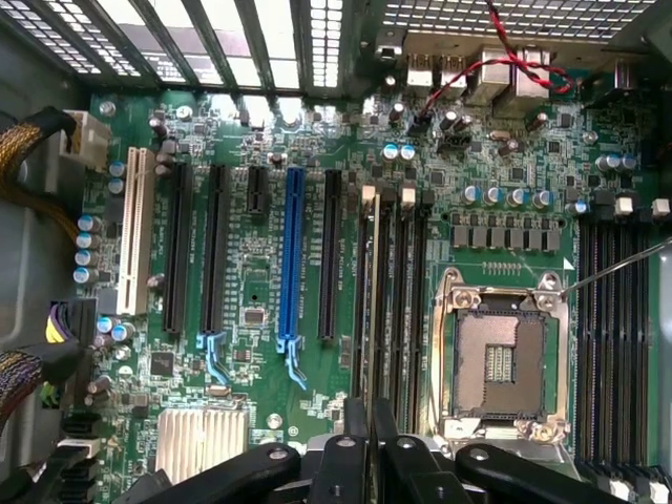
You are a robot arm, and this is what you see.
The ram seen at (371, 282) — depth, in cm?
approx. 22.3 cm
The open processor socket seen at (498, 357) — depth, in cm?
approx. 22.8 cm
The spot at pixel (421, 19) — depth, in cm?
approx. 19.0 cm
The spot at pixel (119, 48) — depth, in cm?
approx. 19.0 cm
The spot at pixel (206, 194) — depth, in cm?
approx. 22.7 cm
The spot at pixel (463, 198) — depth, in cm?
approx. 22.9 cm
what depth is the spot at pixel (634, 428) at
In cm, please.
approx. 22.6 cm
